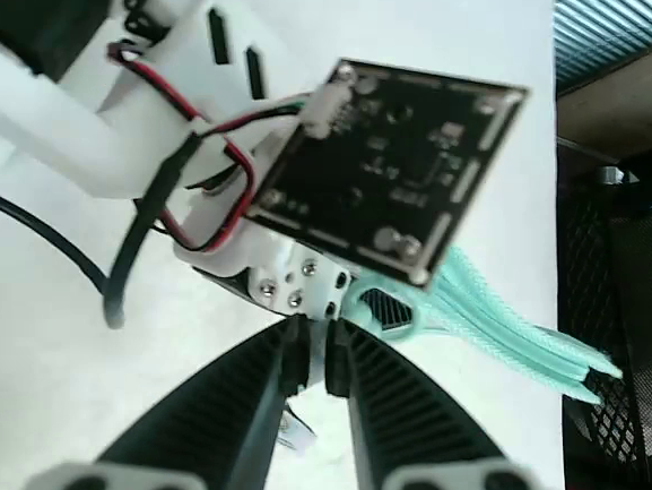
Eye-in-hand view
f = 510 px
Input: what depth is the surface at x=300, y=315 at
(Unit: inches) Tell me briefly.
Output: Approximately 5.5 in.
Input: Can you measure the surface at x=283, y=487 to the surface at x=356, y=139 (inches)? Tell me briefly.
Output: That's roughly 11.5 in.
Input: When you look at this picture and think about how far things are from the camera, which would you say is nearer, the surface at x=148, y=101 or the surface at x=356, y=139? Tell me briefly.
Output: The surface at x=356, y=139 is nearer.
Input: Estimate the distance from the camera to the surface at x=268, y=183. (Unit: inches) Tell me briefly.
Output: Looks like 4.2 in.
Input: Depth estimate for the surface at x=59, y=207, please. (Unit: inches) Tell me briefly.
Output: Estimated at 10.7 in.
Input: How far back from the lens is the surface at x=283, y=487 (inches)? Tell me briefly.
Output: Its depth is about 13.0 in.
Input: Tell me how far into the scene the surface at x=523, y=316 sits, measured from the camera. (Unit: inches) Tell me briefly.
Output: The depth is 18.4 in.
